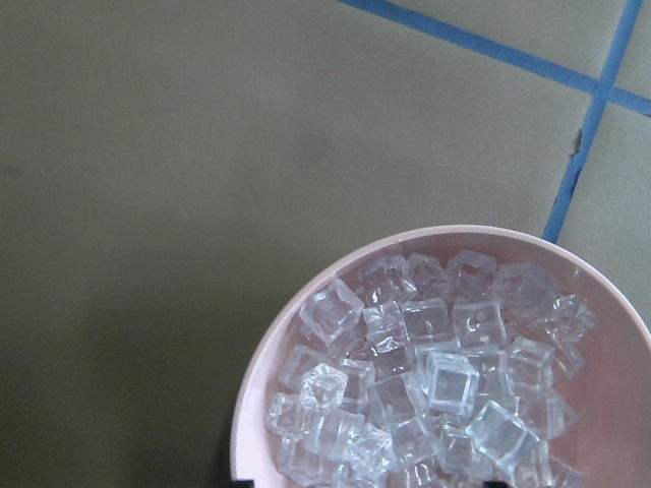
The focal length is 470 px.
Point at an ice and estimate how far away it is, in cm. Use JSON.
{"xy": [500, 436], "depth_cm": 24.2}
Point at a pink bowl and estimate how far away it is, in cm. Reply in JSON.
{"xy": [608, 444], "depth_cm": 24.6}
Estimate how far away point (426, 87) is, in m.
0.301
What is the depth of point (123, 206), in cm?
29.8
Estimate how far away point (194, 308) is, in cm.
30.3
